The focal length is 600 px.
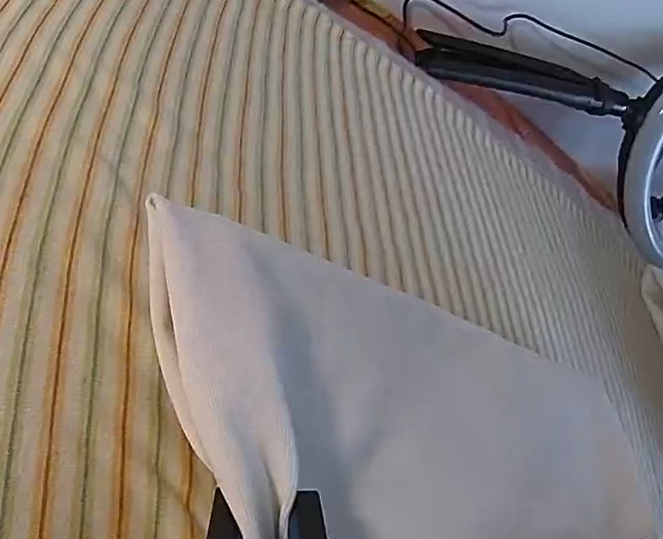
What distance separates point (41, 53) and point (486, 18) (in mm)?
380

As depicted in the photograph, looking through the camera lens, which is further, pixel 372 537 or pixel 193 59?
pixel 193 59

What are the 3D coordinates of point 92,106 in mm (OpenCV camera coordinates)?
(-78, -57, 185)

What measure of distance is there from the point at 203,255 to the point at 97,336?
0.116ft

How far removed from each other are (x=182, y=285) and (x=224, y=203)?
0.055 meters

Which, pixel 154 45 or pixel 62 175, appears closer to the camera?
pixel 62 175

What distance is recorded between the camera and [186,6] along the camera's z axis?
259 mm

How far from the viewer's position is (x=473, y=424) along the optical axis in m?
0.184

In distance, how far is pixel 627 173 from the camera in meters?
0.510

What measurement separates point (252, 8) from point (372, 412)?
230 mm

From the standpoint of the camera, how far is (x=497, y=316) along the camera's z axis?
26.7 centimetres

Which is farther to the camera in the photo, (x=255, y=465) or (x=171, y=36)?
(x=171, y=36)

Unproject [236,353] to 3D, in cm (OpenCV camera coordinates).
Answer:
(-2.2, 1.9, 13.8)

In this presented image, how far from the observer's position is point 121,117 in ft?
0.626

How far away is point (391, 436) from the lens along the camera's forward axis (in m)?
0.157

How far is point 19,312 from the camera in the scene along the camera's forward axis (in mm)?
132

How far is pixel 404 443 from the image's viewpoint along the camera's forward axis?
159 millimetres

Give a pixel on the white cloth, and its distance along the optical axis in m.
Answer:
(416, 423), 0.166 m
